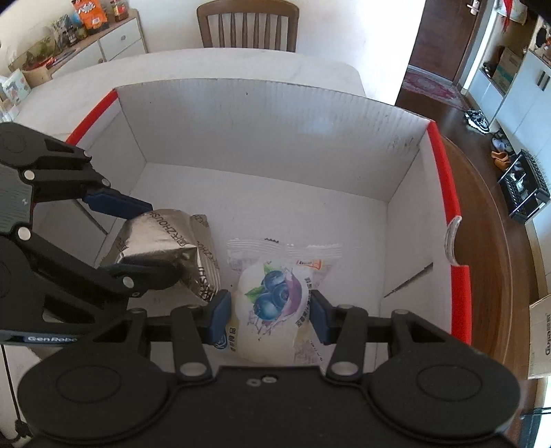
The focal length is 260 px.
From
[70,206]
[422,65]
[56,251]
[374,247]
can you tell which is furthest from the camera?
[422,65]

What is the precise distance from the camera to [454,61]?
1701 mm

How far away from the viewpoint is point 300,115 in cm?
18.5

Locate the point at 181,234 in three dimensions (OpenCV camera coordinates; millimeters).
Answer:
(-60, -1, 165)

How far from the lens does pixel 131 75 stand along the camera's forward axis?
0.407 meters

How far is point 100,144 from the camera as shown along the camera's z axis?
0.184 m

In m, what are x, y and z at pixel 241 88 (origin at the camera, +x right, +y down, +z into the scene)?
(-0.022, -0.113, 0.173)

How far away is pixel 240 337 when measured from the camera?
13.1 cm

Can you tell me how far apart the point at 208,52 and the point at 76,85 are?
37.7cm

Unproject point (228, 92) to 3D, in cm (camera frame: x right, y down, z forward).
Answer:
(-3.3, -11.3, 17.8)

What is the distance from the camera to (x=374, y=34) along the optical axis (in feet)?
2.511

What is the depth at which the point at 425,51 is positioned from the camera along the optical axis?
1746 mm

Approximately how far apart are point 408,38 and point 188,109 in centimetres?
111.6

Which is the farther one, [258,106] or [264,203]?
[264,203]

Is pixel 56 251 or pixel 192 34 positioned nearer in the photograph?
pixel 56 251

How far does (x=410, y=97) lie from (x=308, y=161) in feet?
7.081

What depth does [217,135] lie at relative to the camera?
8.66 inches

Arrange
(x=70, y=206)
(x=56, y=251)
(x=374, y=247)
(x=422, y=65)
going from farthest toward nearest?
1. (x=422, y=65)
2. (x=374, y=247)
3. (x=70, y=206)
4. (x=56, y=251)

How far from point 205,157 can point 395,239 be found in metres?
0.199

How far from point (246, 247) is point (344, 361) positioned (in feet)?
0.357

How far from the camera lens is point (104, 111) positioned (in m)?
0.175

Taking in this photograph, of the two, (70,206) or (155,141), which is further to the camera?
(155,141)

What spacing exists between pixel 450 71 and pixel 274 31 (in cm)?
238.9
